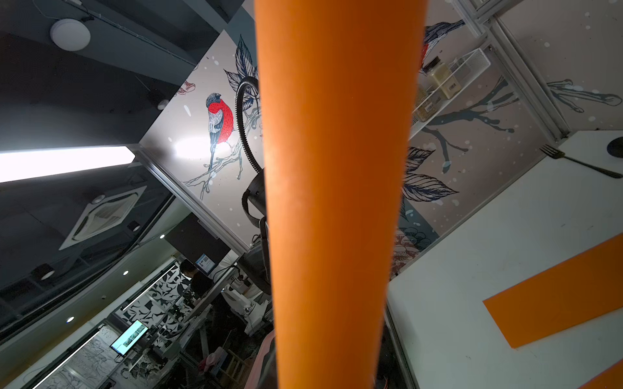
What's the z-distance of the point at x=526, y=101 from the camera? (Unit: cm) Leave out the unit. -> 67.5
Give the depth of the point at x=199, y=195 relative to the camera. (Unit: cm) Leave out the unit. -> 82.0
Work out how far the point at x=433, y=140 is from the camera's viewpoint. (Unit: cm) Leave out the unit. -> 72.8
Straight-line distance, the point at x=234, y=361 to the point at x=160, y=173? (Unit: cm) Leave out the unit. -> 87.2
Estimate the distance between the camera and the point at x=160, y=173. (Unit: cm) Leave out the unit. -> 77.4
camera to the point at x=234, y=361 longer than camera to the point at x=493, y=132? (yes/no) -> No
